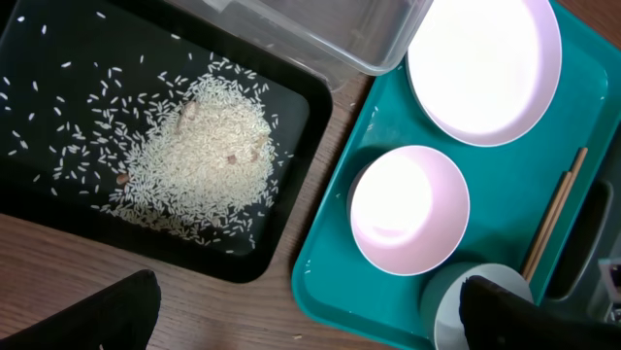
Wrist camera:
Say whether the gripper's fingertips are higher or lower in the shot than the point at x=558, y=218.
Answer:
lower
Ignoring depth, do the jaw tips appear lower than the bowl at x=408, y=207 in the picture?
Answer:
yes
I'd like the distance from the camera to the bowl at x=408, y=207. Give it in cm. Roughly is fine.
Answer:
about 33cm
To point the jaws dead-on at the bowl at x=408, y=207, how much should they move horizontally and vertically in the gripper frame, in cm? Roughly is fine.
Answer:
right 10cm, down 10cm
